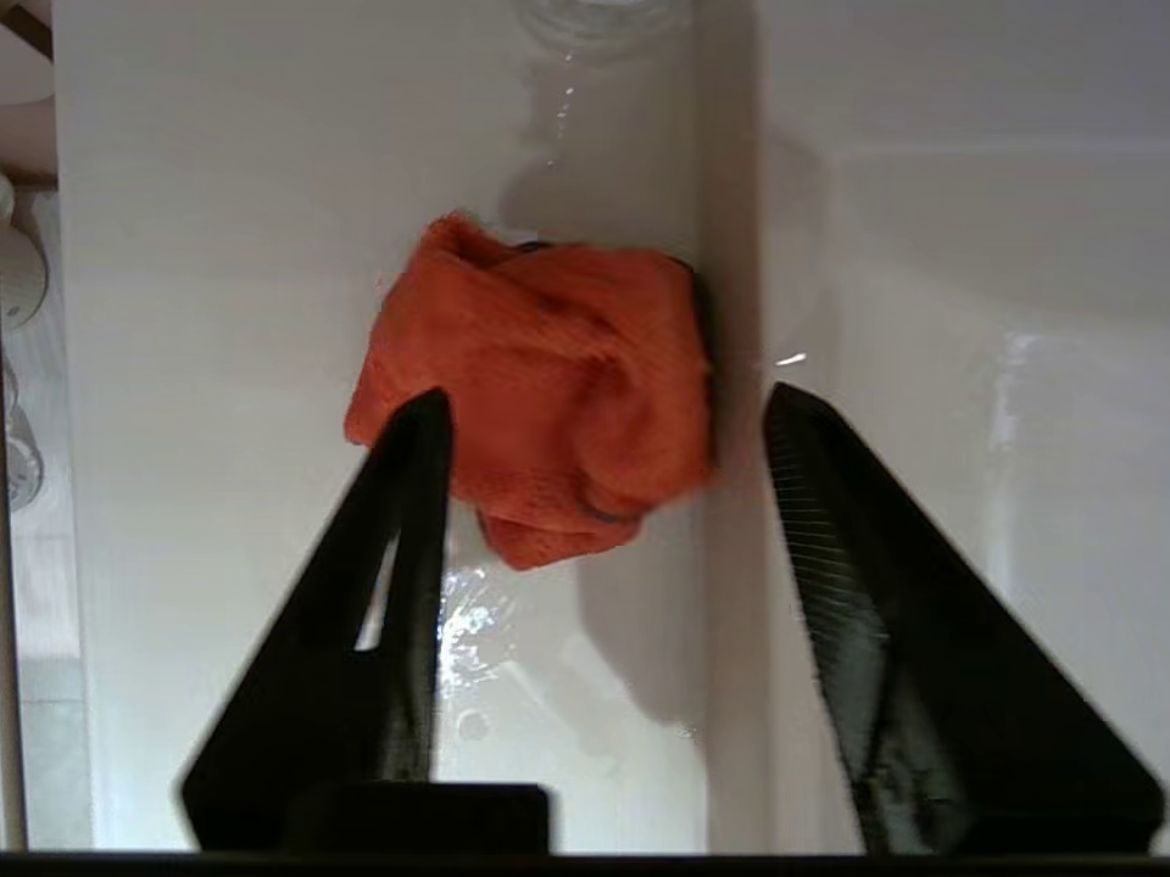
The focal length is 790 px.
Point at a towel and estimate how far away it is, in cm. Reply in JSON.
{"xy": [550, 378], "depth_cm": 23.6}
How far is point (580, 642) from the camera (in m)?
0.284
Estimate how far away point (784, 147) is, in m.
0.233
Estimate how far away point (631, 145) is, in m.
0.281
